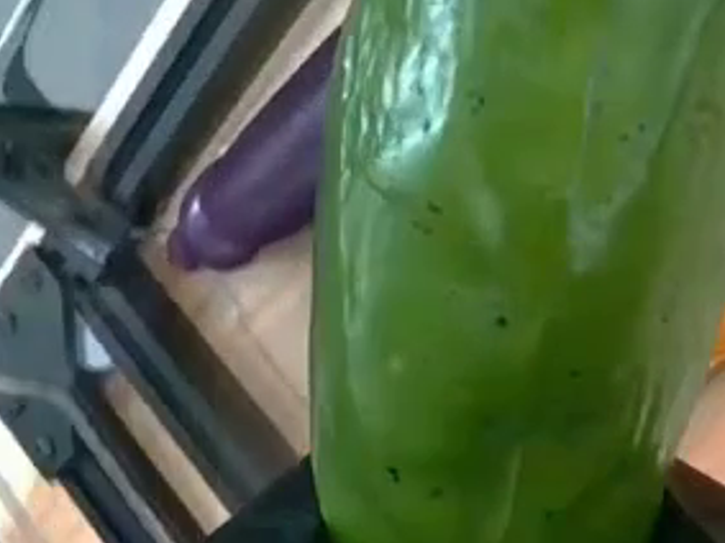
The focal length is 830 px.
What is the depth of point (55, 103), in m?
0.292
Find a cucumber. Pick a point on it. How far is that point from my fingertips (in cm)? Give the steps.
Where the fingertips would meet: at (486, 486), depth ≈ 11.0 cm
Cucumber: at (570, 49), depth ≈ 6.5 cm
Forward = object depth - fingertip depth = 6.5 - 11.0 = -4.5 cm
Right of the fingertips ≈ 0.3 cm
Down from the fingertips ≈ -4.2 cm
Total distance = √(forward² + right² + down²) = √((-4.5)² + 0.3² + (-4.2)²) = 6.2 cm
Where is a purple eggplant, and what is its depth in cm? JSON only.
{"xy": [252, 195], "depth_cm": 22.0}
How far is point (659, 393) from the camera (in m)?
0.078
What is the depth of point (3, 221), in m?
0.291
